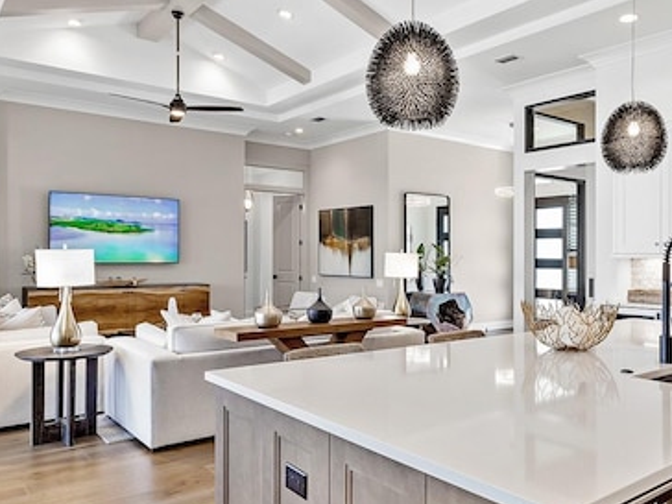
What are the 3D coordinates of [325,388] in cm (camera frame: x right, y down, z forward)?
(-3, 42, 192)

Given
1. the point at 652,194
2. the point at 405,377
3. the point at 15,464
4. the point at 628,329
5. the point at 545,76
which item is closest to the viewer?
the point at 405,377

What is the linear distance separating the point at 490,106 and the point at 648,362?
6241mm

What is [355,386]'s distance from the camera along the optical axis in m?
1.94

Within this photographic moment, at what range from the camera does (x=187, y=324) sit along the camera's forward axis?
465 cm

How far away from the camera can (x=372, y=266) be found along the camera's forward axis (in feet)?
30.1

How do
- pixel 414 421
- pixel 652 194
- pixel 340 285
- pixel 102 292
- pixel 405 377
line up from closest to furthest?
1. pixel 414 421
2. pixel 405 377
3. pixel 652 194
4. pixel 102 292
5. pixel 340 285

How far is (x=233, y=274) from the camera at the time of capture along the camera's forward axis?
944cm

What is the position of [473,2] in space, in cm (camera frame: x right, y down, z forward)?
(116, -209, 522)

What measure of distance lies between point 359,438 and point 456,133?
8.66m

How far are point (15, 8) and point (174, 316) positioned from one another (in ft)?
11.5

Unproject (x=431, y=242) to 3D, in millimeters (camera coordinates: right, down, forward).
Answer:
(1457, -137, 9415)

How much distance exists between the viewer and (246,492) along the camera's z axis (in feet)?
6.53

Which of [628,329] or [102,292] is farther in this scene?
[102,292]

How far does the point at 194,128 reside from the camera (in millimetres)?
9112

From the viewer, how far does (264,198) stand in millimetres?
11972

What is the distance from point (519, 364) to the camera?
2269 millimetres

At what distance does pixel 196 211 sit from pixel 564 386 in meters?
7.78

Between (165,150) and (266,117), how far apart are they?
1451 millimetres

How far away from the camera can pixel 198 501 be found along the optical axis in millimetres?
3365

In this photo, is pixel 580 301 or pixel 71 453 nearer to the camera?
pixel 71 453

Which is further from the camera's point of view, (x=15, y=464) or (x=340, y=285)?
(x=340, y=285)

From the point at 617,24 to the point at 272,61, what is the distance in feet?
12.9
